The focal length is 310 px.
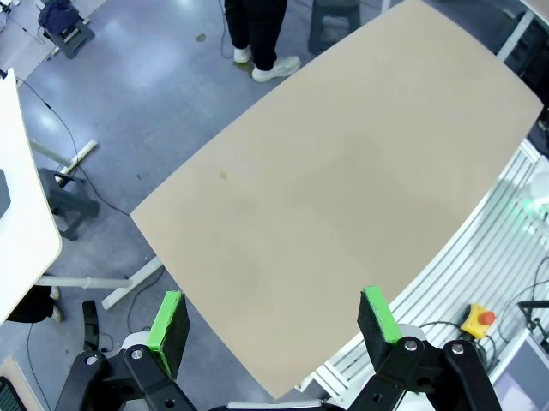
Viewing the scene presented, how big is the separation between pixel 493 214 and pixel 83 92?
2749mm

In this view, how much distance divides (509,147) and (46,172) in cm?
215.2

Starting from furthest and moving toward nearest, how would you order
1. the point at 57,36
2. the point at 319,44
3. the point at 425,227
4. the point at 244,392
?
the point at 57,36 > the point at 319,44 > the point at 244,392 > the point at 425,227

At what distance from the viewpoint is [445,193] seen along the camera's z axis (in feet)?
2.27

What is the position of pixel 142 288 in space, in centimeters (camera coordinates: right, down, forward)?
(-76.1, 45.2, 166.8)

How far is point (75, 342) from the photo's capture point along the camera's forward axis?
5.405 feet

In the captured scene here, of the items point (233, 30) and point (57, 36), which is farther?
point (57, 36)

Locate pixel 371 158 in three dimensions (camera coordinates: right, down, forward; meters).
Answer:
(0.240, -0.130, 0.734)

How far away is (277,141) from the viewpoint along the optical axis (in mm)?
772

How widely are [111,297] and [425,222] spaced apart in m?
1.71

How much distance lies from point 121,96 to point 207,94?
0.70m

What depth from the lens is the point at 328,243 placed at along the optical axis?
70.1cm

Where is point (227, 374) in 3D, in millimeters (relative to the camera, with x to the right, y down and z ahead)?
(-245, 876, 1501)

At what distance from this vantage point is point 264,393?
1454mm

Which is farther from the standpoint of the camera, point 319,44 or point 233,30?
point 319,44

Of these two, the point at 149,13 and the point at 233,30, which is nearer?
the point at 233,30

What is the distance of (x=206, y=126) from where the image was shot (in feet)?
5.99

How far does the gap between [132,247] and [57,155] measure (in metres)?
0.85

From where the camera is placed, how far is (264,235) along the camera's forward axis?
72.3cm

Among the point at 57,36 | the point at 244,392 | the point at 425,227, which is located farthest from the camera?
the point at 57,36

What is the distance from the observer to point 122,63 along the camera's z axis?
2073mm

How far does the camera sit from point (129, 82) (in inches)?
79.06

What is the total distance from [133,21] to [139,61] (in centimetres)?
58.2
